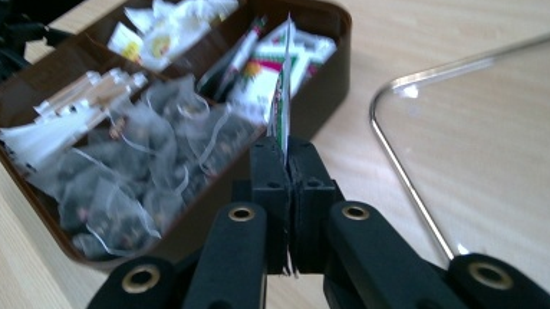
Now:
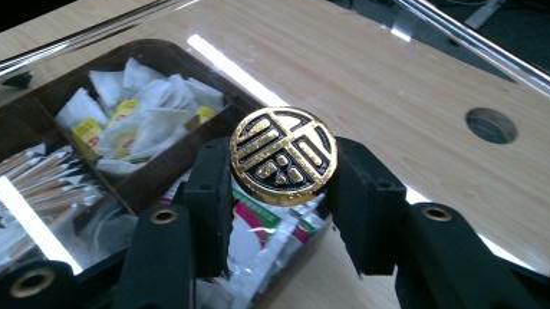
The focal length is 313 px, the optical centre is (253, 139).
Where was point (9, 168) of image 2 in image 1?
[76, 87]
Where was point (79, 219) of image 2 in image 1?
[134, 97]
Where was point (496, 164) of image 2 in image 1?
[516, 6]
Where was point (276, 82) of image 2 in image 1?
out of view
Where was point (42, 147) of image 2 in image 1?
[98, 72]
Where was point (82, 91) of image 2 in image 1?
[121, 24]
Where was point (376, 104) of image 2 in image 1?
out of view
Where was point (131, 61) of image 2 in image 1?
out of view
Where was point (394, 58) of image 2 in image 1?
out of view
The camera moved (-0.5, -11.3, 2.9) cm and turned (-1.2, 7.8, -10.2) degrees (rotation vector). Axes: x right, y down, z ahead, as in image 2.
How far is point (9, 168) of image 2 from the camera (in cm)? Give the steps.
In image 1: (76, 87)
Lens distortion: small
With the camera's turn undone = (76, 87) rotated by (1.2, -7.8, 10.2) degrees = (28, 38)
Parallax in y = 38 − 168 = -130 px
Pixels from centre = 38 − 139 = -101 px
Depth = (focal length × move down − pixels from centre × move ahead) / parallax = (313 × (-11.3) − (-101) × 2.9) / (-130) = (-3536.9 − (-292.9)) / (-130) = -3244 / (-130) = 25.0 cm
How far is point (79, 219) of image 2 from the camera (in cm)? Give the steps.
In image 1: (134, 97)
Lens distortion: small
With the camera's turn undone = (134, 97) rotated by (1.2, -7.8, 10.2) degrees = (93, 62)
Parallax in y = 62 − 219 = -157 px
Pixels from centre = 62 − 139 = -77 px
Depth = (focal length × move down − pixels from centre × move ahead) / parallax = (313 × (-11.3) − (-77) × 2.9) / (-157) = (-3536.9 − (-223.3)) / (-157) = -3313.6 / (-157) = 21.1 cm
